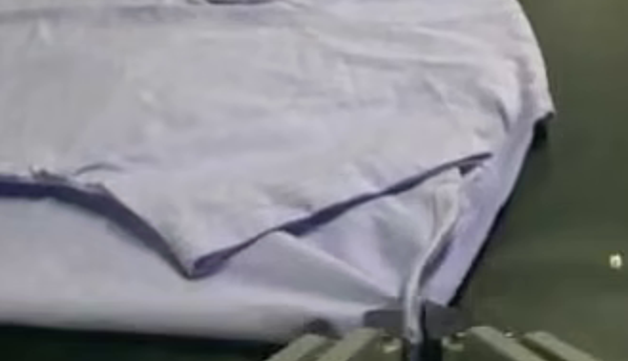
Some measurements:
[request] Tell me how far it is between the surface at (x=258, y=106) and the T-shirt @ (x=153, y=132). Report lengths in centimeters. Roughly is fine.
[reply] The distance is about 6 centimeters.
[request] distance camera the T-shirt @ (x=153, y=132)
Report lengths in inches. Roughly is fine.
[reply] About 14 inches.
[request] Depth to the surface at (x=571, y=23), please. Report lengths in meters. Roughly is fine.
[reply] It's roughly 0.37 meters from the lens.
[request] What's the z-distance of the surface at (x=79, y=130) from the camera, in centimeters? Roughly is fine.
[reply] 37 centimeters or so.
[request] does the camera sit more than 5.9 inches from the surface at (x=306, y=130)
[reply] Yep
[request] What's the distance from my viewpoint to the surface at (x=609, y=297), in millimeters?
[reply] Depth: 235 millimeters.
